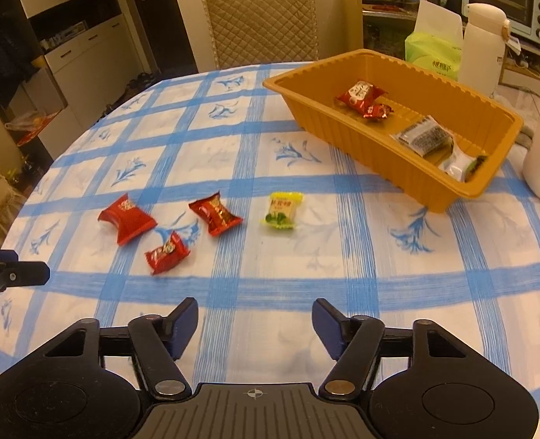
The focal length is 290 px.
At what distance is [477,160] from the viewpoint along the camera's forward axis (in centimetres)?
25.9

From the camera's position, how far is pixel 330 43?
1150mm

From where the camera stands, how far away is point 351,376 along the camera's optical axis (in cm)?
6.0

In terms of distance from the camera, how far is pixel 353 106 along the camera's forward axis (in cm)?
37.0

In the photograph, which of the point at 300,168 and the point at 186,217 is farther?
the point at 300,168

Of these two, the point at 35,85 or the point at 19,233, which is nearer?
the point at 19,233

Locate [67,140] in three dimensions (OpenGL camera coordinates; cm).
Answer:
(-156.2, 64.4, -179.3)

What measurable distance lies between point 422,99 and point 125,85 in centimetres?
291.6

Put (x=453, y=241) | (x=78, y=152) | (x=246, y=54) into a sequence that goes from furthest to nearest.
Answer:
(x=246, y=54) > (x=78, y=152) > (x=453, y=241)

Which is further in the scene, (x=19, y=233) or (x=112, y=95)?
(x=112, y=95)

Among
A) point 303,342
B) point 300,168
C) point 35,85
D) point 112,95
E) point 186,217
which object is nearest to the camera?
point 303,342

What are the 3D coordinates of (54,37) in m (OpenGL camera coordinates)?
(-1.803, 1.608, -1.586)

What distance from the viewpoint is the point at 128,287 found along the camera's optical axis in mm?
241

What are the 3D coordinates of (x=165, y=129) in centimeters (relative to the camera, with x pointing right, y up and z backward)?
(-16.1, 14.1, -41.7)

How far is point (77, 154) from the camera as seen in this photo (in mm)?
431

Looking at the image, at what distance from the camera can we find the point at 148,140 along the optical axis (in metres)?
0.405

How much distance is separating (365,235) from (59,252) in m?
0.342

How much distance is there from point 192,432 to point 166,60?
347.8 cm

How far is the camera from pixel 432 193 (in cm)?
22.9

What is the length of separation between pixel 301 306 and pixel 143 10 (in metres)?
3.379

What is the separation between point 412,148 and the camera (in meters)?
0.286

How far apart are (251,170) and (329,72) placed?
0.630 ft

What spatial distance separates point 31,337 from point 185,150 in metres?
0.302
